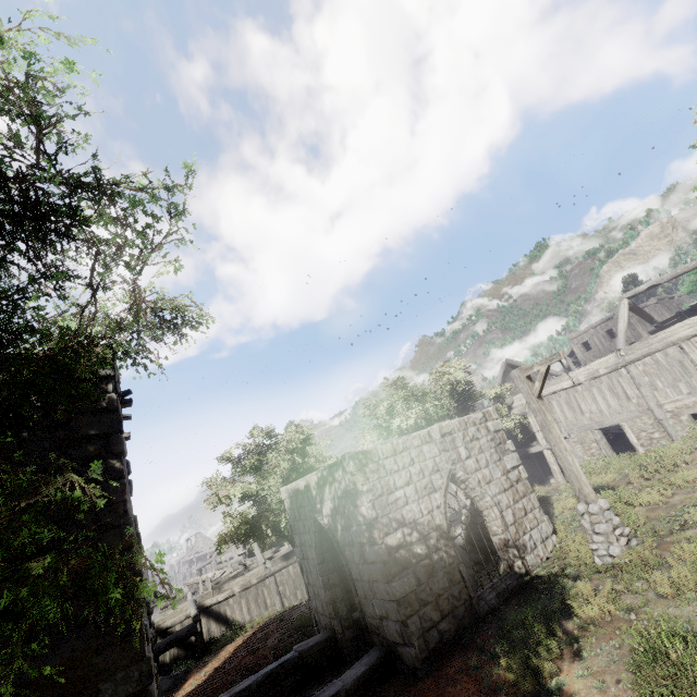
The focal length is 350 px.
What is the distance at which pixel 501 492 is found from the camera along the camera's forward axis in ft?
34.6

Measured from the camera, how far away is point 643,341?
17.0 meters

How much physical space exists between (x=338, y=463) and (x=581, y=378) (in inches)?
658

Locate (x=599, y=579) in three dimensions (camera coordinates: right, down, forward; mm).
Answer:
(5442, 5017, 7555)

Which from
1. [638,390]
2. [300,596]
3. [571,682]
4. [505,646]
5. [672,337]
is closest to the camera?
[571,682]

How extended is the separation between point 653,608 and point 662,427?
14294 mm

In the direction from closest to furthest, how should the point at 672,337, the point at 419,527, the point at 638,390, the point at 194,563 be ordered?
the point at 419,527, the point at 672,337, the point at 638,390, the point at 194,563

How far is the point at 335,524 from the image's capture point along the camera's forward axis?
990 centimetres

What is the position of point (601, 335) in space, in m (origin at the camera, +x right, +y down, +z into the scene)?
(23.14, -1.14, 31.84)

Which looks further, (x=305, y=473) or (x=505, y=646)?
(x=305, y=473)

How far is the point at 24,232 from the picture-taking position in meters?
2.94

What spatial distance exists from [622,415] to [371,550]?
54.6 ft

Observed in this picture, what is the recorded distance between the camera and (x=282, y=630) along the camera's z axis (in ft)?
47.5

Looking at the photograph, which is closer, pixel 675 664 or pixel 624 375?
pixel 675 664

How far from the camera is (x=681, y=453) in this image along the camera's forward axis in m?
12.1

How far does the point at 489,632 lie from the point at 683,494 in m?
7.16

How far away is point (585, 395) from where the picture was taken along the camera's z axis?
63.7ft

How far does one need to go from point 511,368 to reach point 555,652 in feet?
82.4

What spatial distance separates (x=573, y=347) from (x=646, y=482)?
2639 cm

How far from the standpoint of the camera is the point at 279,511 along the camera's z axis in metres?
16.5

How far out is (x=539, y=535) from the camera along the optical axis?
10.4 metres

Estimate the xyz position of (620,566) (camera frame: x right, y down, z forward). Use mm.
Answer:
(5890, 4733, 7555)
